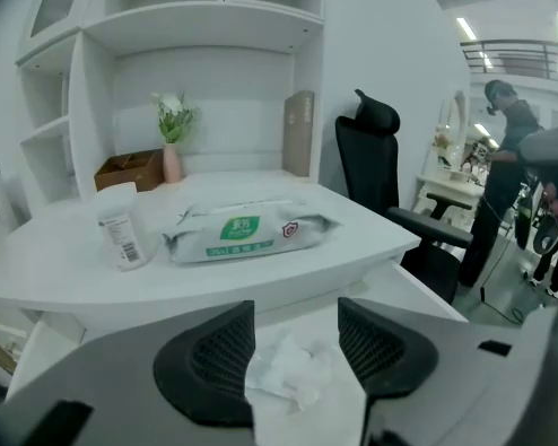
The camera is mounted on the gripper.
How far is the crumpled tissue at (291,372) from me, looking through this camera? I need it in millimeters. Format: JSON
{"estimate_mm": 161}
If you measured straight from the spot at (367,351) to the crumpled tissue at (291,372) with a ruler, what would you get? I need it in millimeters. Format: JSON
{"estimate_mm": 154}
I'm checking: the spot at (200,78) further than 200 mm from the camera? Format: JSON
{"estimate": true}
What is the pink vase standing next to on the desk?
The pink vase is next to a brown box on the desk.
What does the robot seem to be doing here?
Handling a crumpled white tissue
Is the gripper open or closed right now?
Open
Let me know the depth of the spot at (180,133). I need it in millimeters. Format: JSON
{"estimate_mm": 468}
